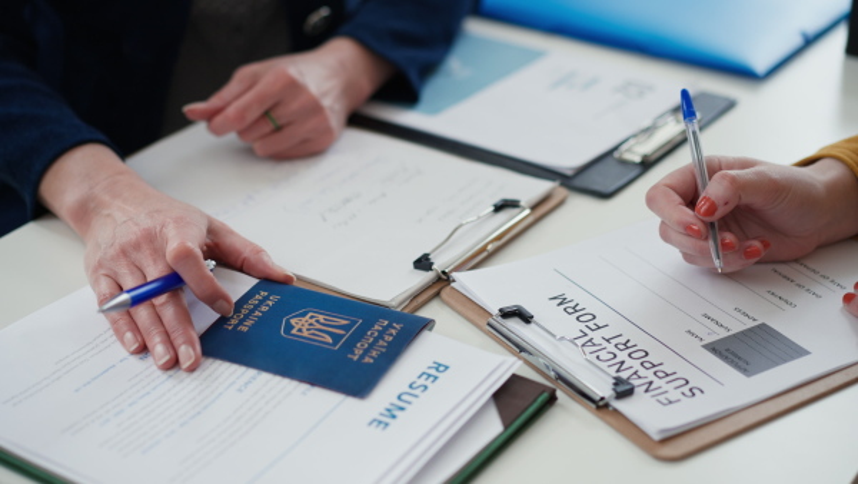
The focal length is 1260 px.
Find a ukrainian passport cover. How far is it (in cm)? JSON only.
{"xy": [312, 335], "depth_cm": 81.7}
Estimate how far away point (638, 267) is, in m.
0.884
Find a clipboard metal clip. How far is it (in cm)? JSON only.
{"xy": [554, 365], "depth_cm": 79.5}
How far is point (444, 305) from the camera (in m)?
0.872
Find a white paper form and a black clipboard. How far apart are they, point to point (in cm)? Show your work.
White paper form: at (341, 205), depth ≈ 98.8 cm
Black clipboard: at (592, 172), depth ≈ 101.9 cm
Offset across the image ≈ 20.3 cm
Depth offset = 101.9 − 98.8 = 3.1 cm
Distance = √(offset across the image² + depth offset²) = √(20.3² + 3.1²) = 20.5 cm
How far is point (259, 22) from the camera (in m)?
1.347
